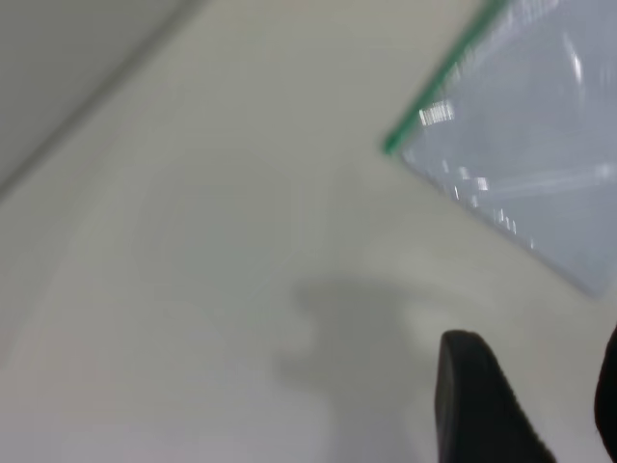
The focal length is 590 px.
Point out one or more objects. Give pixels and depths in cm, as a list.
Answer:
- bag (540, 124): 55.2 cm

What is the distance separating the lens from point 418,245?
1.847 ft

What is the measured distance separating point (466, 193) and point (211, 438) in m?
0.340

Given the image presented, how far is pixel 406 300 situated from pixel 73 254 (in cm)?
33.5

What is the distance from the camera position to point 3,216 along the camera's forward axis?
1.997 feet

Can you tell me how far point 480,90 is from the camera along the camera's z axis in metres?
0.559

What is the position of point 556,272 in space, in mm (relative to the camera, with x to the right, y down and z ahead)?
(223, 31, 549)

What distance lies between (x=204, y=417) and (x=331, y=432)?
12.4cm

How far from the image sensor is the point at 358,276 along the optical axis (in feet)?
1.865

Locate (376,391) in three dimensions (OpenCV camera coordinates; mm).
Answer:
(58, 145, 562)

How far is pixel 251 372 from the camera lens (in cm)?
57.6

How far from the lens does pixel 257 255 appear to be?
57.9 centimetres

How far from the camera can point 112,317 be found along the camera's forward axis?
23.35 inches

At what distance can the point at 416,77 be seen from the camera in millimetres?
566

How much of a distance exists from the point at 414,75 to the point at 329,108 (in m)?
0.086
